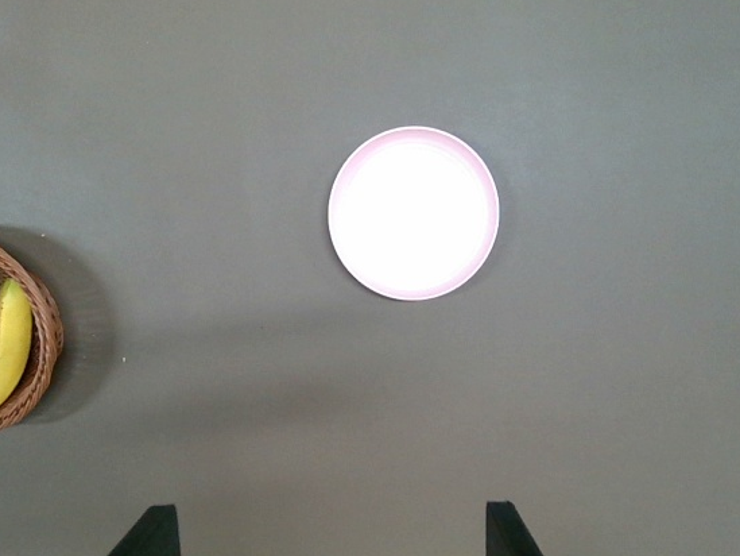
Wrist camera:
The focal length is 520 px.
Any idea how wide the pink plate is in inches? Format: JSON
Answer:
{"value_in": 7.6}
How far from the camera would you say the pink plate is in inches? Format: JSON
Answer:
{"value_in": 23.7}
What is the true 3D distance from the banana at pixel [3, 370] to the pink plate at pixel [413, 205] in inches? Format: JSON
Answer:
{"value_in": 20.1}
